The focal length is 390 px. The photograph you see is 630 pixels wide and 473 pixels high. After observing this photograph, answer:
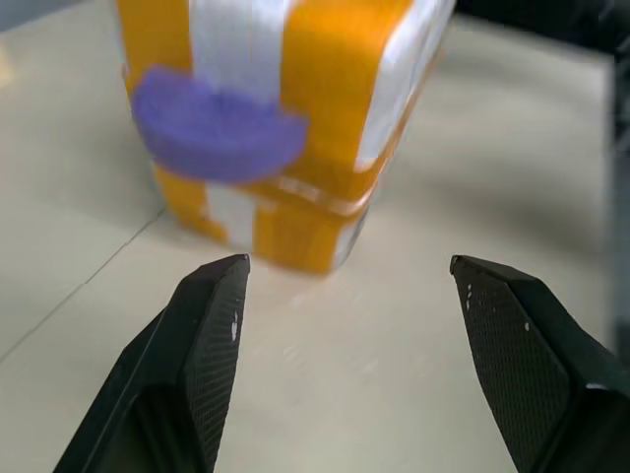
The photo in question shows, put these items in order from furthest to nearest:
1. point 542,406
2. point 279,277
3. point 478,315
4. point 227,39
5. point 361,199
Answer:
point 279,277, point 361,199, point 227,39, point 478,315, point 542,406

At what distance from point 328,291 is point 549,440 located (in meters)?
0.26

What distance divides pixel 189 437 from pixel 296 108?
0.17m

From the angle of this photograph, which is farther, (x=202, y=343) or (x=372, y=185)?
(x=372, y=185)

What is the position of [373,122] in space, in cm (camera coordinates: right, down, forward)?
(3.0, -5.8, 19.6)

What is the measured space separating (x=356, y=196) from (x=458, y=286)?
14.3 centimetres

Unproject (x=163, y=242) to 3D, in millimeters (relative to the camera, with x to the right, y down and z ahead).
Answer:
(-129, 5, 333)

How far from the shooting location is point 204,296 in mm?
71

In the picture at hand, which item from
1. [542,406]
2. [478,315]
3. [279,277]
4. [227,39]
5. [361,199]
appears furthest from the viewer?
[279,277]

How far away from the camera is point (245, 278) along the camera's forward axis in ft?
0.33

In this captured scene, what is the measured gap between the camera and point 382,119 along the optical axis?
0.20 m

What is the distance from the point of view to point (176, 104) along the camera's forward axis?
200mm

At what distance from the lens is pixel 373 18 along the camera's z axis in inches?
6.72

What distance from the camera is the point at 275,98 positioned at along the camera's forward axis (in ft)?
0.64

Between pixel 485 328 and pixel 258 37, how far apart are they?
0.518 ft

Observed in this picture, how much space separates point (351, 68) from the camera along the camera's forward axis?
0.17 m

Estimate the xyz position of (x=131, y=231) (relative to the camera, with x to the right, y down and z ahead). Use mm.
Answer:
(-159, -6, 336)

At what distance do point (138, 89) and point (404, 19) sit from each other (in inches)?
5.54

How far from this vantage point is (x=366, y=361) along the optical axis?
277 millimetres

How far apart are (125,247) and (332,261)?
174mm

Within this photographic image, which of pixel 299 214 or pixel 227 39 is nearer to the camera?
pixel 227 39

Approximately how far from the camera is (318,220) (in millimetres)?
261

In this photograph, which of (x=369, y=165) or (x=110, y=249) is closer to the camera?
(x=369, y=165)
